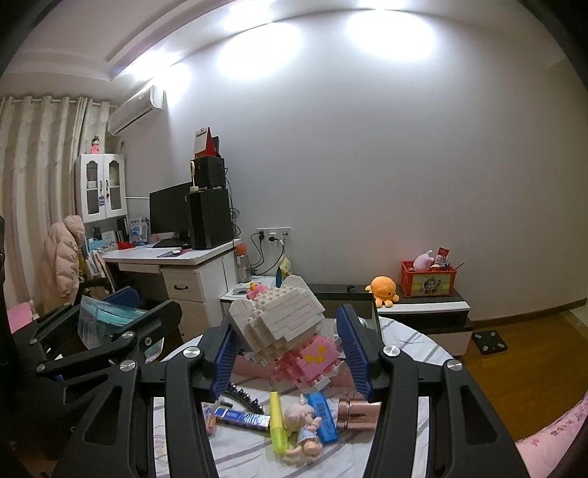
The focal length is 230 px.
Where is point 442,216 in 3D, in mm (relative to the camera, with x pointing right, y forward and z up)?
(975, 1199, 230)

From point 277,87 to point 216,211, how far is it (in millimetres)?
982

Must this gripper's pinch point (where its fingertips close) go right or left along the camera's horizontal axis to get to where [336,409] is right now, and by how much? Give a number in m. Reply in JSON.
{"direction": "right", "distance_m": 0.063}

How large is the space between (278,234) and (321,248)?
304mm

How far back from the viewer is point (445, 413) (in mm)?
42

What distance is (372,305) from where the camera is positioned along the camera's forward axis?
0.48m

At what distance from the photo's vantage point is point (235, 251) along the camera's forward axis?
151.8 cm

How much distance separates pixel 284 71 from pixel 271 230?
1.19 meters

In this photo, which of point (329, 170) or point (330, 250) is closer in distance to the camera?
point (329, 170)

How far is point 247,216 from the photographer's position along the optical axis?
1.58m

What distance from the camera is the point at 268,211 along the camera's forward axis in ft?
5.01

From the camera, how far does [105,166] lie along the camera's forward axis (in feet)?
5.39

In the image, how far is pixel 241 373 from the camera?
13.40 inches

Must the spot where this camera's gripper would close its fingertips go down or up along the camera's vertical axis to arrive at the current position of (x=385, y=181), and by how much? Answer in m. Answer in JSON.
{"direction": "up", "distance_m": 0.475}

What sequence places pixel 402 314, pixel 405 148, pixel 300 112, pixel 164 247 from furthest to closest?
pixel 164 247 → pixel 300 112 → pixel 405 148 → pixel 402 314

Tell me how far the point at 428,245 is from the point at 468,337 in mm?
647

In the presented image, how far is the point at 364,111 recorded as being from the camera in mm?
1181

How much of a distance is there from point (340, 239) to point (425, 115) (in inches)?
40.85

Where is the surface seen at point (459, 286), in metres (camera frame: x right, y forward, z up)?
(1.191, 1.255, -0.238)

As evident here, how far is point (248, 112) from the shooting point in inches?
54.71

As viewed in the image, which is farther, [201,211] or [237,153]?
[237,153]

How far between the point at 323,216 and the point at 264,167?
1.695 ft

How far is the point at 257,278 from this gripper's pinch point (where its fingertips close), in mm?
1483

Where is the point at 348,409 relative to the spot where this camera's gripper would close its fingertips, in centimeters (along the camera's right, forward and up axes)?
(6.9, 8.8, -15.0)

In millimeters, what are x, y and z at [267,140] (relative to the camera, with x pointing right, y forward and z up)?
(-151, 1405, 761)

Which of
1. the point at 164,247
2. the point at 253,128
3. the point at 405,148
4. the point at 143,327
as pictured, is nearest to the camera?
the point at 143,327

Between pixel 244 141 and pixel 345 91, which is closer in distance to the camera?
pixel 345 91
